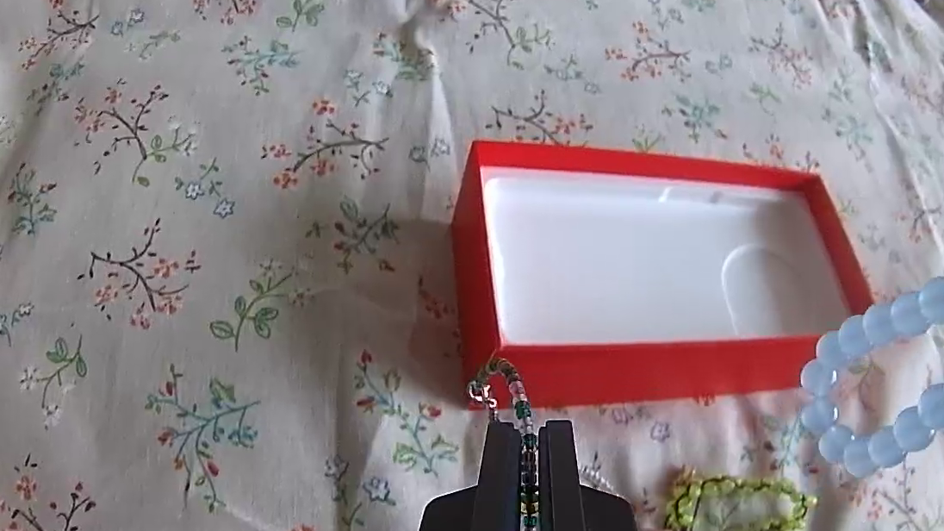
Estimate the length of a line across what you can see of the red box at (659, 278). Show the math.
True size ≈ 10.8 cm
Edge pixels: (651, 399), (669, 156)
Size in the image = √((669 − 651)² + (399 − 156)²) = 244 px
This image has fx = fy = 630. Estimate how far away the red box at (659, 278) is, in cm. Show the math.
Depth = focal length × true size ÷ size in the image = 630 × 10.8 ÷ 244 = 27.9 cm
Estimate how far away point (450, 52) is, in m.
0.345
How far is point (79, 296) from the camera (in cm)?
22.0
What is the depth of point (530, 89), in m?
0.345
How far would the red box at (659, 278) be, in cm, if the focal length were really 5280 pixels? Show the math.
Depth = focal length × true size ÷ size in the image = 5280 × 10.8 ÷ 244 = 233.7 cm
